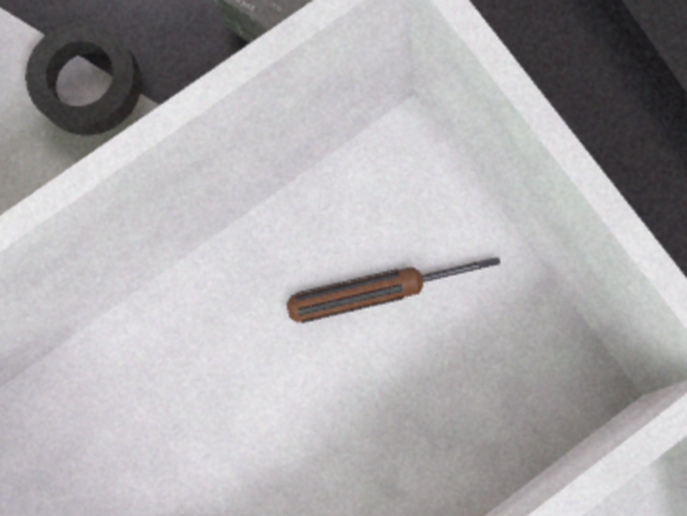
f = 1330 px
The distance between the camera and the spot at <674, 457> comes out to 24.1 in.
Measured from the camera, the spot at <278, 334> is 24.7 in away.
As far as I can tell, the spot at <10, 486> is 24.6 in from the camera.
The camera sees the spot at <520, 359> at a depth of 24.4 in.
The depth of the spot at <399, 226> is 24.9 in.
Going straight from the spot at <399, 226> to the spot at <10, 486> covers 8.4 in.
